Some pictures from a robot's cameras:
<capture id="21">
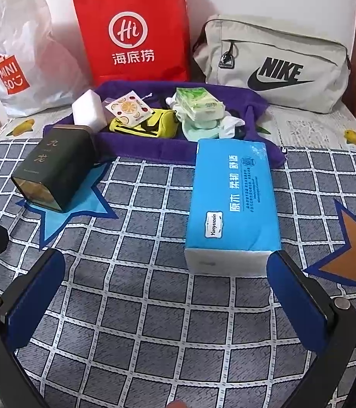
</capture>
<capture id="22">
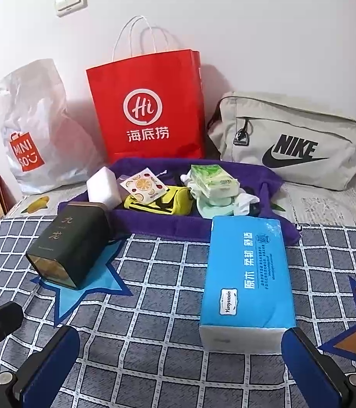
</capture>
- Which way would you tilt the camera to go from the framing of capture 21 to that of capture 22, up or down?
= up
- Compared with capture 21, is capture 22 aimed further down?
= no
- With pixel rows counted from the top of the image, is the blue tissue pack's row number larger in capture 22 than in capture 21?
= yes
